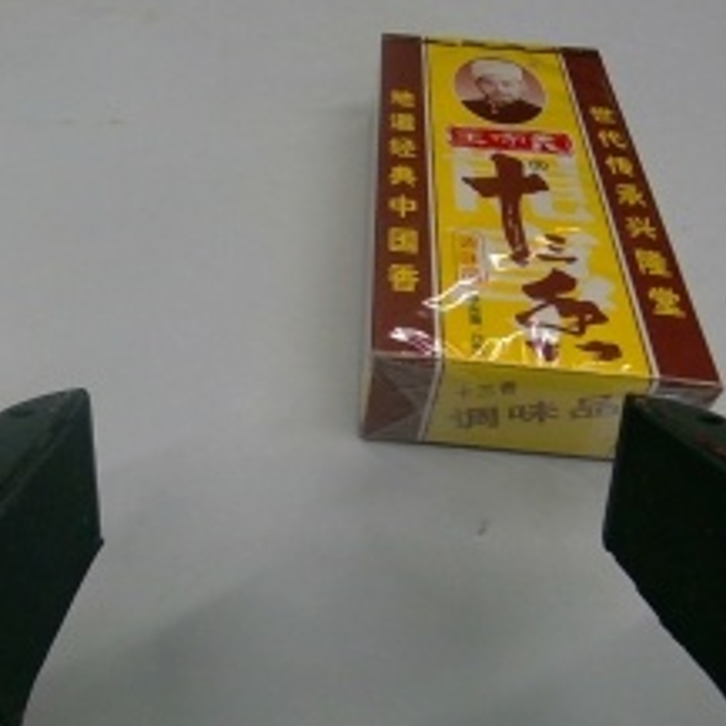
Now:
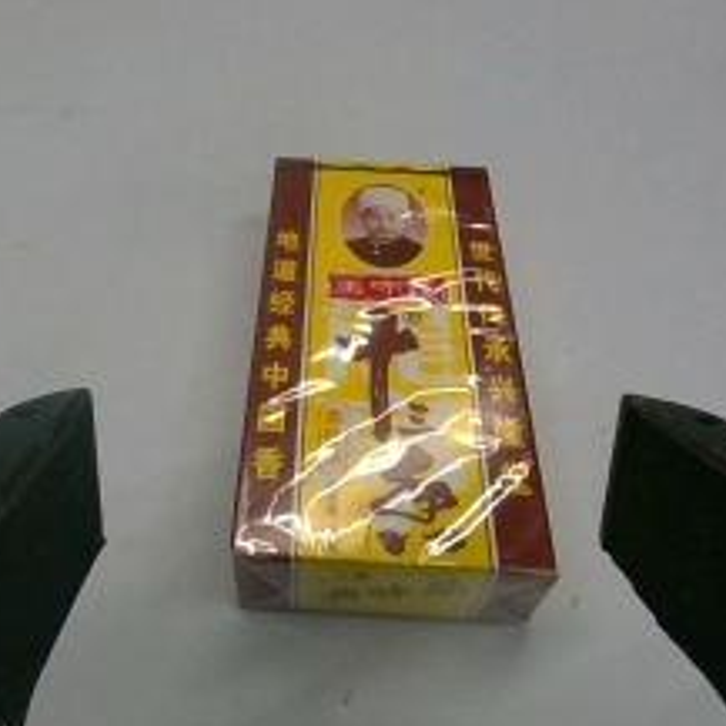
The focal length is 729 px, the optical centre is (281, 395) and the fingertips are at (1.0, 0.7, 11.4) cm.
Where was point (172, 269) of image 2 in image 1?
[271, 146]
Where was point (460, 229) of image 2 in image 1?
[577, 96]
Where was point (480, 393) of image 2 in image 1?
[617, 229]
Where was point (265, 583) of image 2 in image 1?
[402, 396]
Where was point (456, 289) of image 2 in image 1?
[581, 144]
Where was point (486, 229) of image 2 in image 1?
[605, 98]
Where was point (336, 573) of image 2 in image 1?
[480, 383]
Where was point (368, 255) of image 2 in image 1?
[486, 113]
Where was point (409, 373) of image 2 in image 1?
[542, 209]
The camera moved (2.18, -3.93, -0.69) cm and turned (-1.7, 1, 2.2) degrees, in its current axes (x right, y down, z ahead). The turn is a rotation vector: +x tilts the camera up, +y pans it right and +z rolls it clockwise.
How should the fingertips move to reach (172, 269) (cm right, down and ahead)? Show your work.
Same point in image 1: (271, 146)
Lens distortion: small
Without the rotation = (271, 146) rotated by (1.7, -1, -2.2) degrees = (248, 122)
Shift in y = 122 - 269 = -147 px
Pixels from centre = 122 - 395 = -273 px
Depth = (focal length * move down - pixels from centre * move ahead) / shift = (729 * (-3.93) - (-273) * (-0.69)) / (-147) = (-2864.97 - 188.37) / (-147) = -3053.34 / (-147) = 20.8 cm
Right of the camera = (x - centre x) * depth / focal length = (172 - 281) * 20.8 / 729 = -3.1 cm
Down from the camera = (y - centre y) * depth / focal length = (269 - 395) * 20.8 / 729 = -3.6 cm
From the fingertips = (right, down, depth) - fingertips = (-3.1, -3.6, 20.8) - (1.0, 0.7, 11.4) = (-4.1, -4.3, 9.4) cm
Between the fingers? no
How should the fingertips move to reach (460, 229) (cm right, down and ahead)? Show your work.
Same point in image 1: (577, 96)
Lens distortion: small
Without the rotation = (577, 96) rotated by (1.7, -1, -2.2) degrees = (554, 62)
Shift in y = 62 - 229 = -167 px
Pixels from centre = 62 - 395 = -333 px
Depth = (focal length * move down - pixels from centre * move ahead) / shift = (729 * (-3.93) - (-333) * (-0.69)) / (-167) = (-2864.97 - 229.77) / (-167) = -3094.74 / (-167) = 18.5 cm
Right of the camera = (x - centre x) * depth / focal length = (460 - 281) * 18.5 / 729 = 4.5 cm
Down from the camera = (y - centre y) * depth / focal length = (229 - 395) * 18.5 / 729 = -4.2 cm
From the fingertips = (right, down, depth) - fingertips = (4.5, -4.2, 18.5) - (1.0, 0.7, 11.4) = (3.5, -4.9, 7.1) cm
Between the fingers? no
